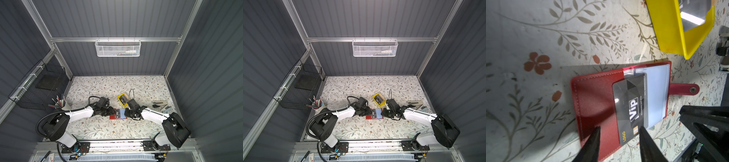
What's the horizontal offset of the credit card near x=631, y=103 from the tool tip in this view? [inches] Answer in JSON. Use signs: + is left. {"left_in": -0.6}
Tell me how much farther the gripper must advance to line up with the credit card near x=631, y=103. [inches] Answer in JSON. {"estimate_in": 1.1}
